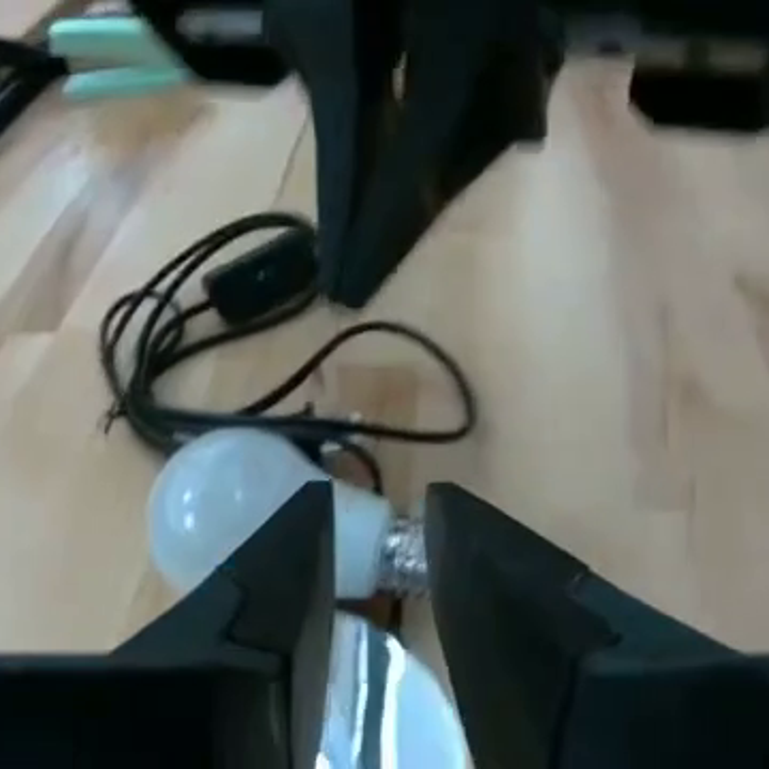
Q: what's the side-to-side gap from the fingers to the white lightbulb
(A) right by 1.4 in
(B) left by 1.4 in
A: (B) left by 1.4 in
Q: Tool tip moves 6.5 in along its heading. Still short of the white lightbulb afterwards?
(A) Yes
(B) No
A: (B) No
